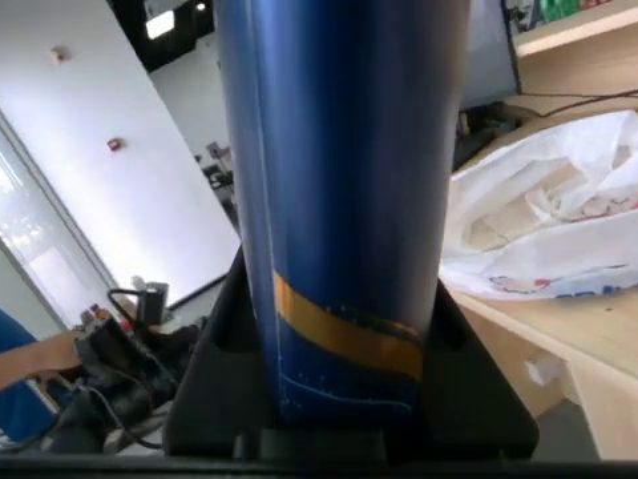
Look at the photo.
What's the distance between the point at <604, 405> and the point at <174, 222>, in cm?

Around 330.9 centimeters.

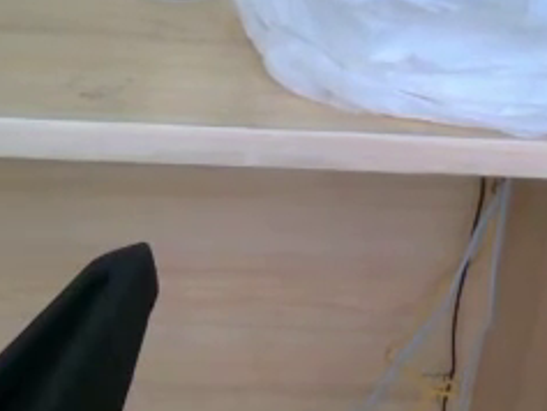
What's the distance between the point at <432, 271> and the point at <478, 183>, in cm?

Around 14.1 centimeters.

